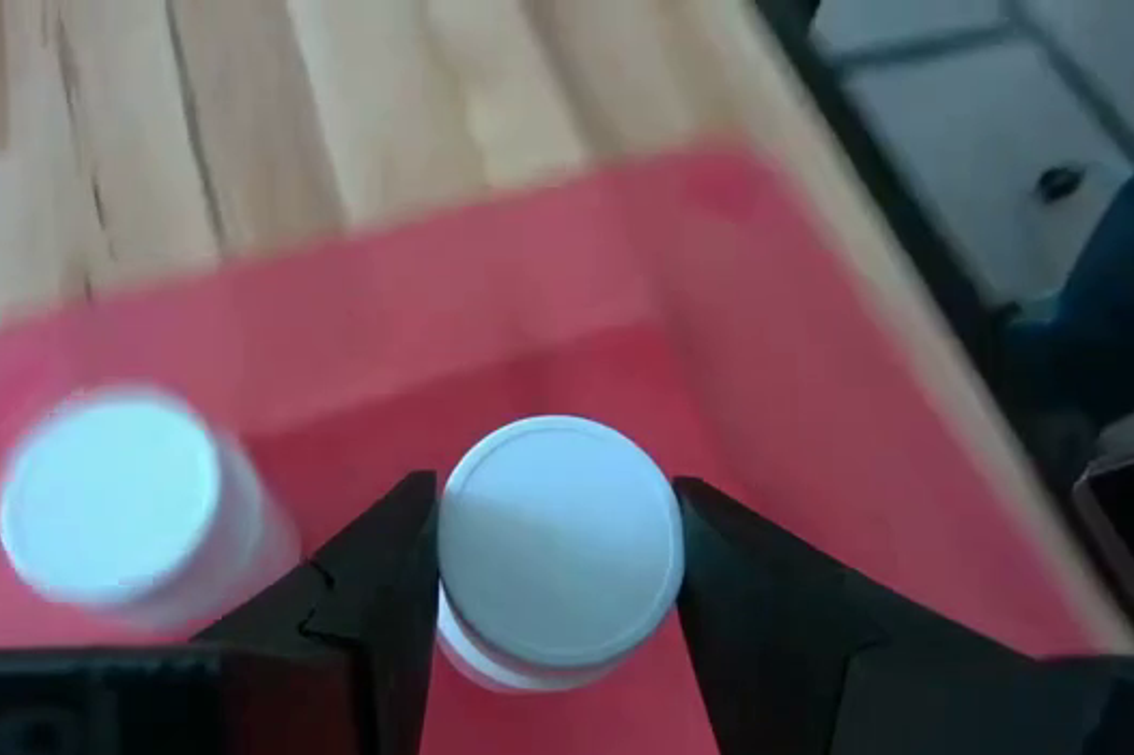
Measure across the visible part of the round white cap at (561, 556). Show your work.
True size ≈ 3.4 cm
Edges: (561, 418), (561, 665)
Apparent size = 665 - 418 = 247 px
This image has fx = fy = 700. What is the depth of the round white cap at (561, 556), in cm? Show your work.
Distance = focal length · true size / apparent size = 700 · 3.4 / 247 = 9.6 cm
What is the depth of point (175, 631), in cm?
13.4
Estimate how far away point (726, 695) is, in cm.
8.5
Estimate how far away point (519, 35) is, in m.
0.271
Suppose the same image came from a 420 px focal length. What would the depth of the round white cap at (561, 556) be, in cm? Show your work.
Distance = focal length · true size / apparent size = 420 · 3.4 / 247 = 5.8 cm
